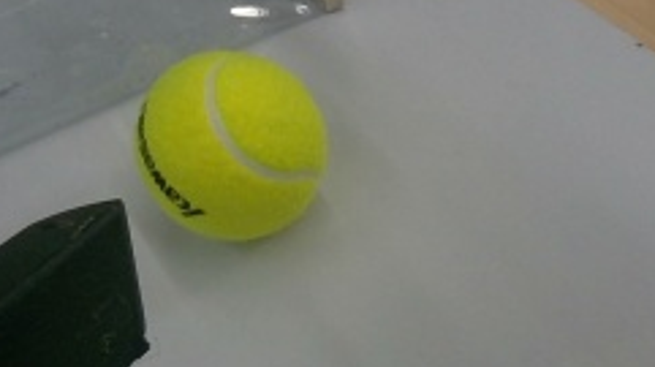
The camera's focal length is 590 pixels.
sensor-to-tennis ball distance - 18.4 cm
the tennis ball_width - 6.0 cm
